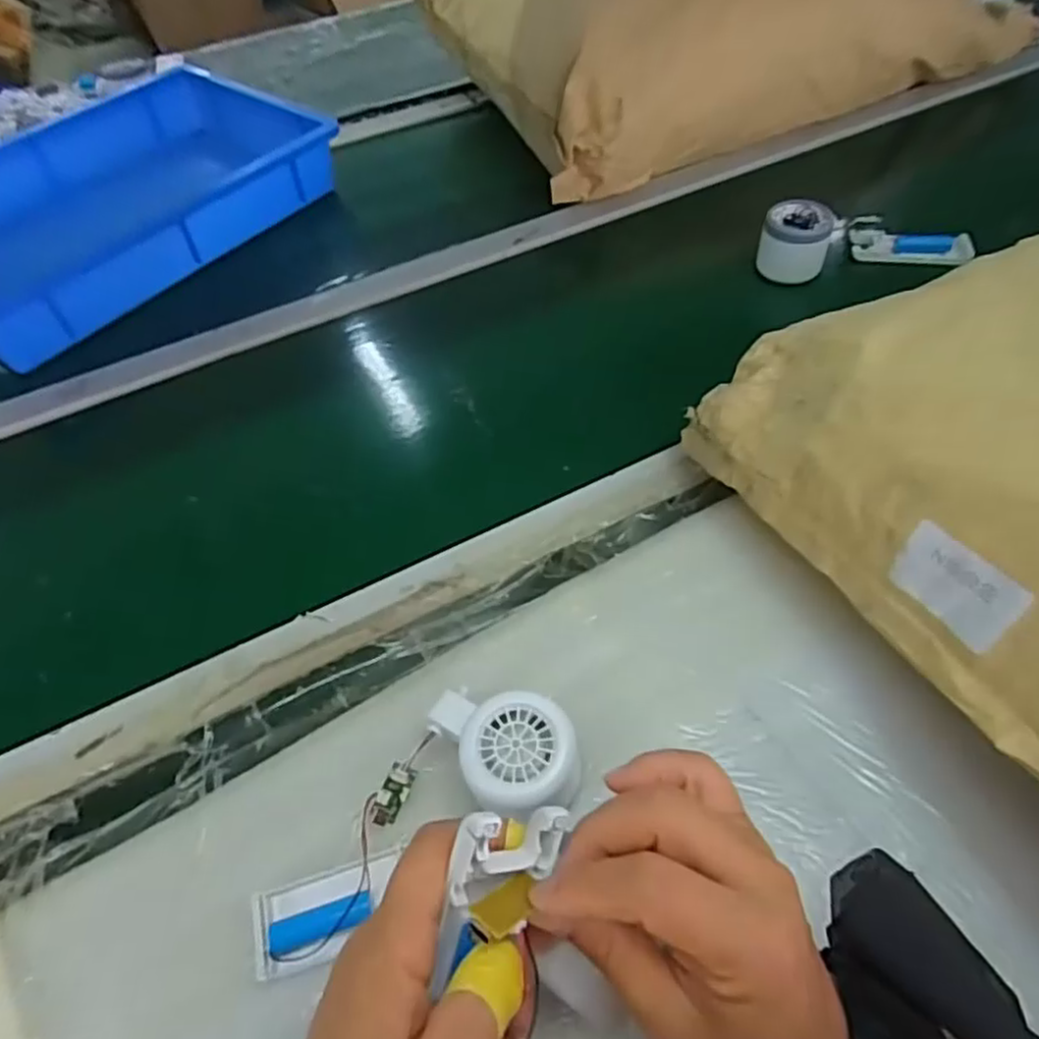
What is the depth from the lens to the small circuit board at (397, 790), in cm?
37.2
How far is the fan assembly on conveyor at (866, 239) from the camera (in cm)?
64.8
